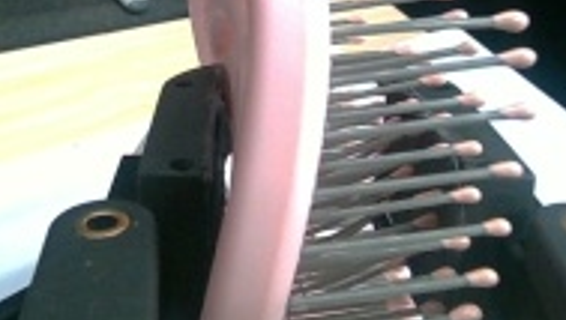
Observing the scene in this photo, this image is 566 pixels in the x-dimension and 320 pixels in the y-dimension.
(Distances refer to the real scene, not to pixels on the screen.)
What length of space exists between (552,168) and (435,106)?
16.77 inches

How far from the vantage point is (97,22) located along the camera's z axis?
1535 mm

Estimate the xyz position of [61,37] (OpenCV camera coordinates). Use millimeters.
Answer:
(-510, -282, 1448)

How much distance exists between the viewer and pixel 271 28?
6.4 cm

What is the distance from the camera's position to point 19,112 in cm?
34.4

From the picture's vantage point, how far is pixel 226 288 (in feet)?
0.218

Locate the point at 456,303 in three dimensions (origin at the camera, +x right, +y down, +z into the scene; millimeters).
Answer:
(22, 18, 86)

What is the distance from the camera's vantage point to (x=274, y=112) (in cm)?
6.4

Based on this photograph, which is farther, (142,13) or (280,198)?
(142,13)

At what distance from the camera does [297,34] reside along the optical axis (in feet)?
0.210

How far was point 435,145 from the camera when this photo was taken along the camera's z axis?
9.0 centimetres

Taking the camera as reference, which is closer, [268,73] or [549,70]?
[268,73]

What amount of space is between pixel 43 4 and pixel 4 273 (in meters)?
1.393

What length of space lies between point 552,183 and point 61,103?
1.093 ft

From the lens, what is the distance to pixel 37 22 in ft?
4.772

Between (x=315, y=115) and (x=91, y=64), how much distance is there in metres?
0.350

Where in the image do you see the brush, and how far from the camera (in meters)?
(274,171), 0.064 meters

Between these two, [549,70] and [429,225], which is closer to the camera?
[429,225]
